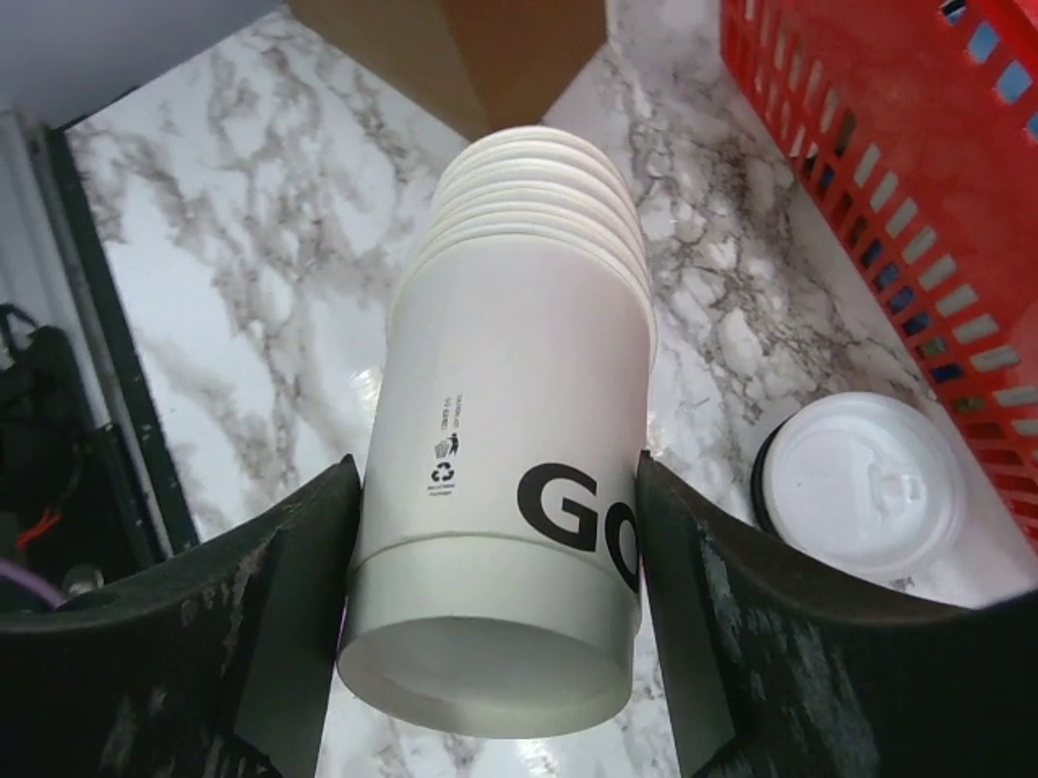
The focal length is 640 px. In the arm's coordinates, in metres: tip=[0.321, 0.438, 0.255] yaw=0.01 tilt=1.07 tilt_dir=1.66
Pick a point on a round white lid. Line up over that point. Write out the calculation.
Round white lid: at (863, 478)
Spot straight below the gripper: (497, 476)
Gap right in the image ≈ 0.150 m
Gap up in the image ≈ 0.007 m
Image right, in the arm's axes = (cos(yaw), sin(yaw)) = (cos(0.01), sin(0.01)) = (1.000, 0.010)
Image up, in the arm's axes = (-sin(yaw), cos(yaw)) = (-0.010, 1.000)
Move = gap right * image right + gap up * image up = 0.150 * (1.000, 0.010) + 0.007 * (-0.010, 1.000) = (0.150, 0.009) m
Target = tip + move = (0.321, 0.438) + (0.150, 0.009) = (0.471, 0.447) m
Length of the move = sqrt(0.150^2 + 0.009^2) = 0.150 m
Lined up already (within 0.02 m)? 0.150 >= 0.02, so no
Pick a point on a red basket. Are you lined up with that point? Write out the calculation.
Red basket: at (902, 130)
Spot straight below the gripper: (497, 476)
Gap right in the image ≈ 0.144 m
Gap up in the image ≈ 0.139 m
Image right, in the arm's axes = (cos(yaw), sin(yaw)) = (cos(0.01), sin(0.01)) = (1.000, 0.010)
Image up, in the arm's axes = (-sin(yaw), cos(yaw)) = (-0.010, 1.000)
Move = gap right * image right + gap up * image up = 0.144 * (1.000, 0.010) + 0.139 * (-0.010, 1.000) = (0.143, 0.140) m
Target = tip + move = (0.321, 0.438) + (0.143, 0.140) = (0.464, 0.578) m
Length of the move = sqrt(0.143^2 + 0.140^2) = 0.200 m
Lined up (within 0.02 m)? 0.200 >= 0.02, so no
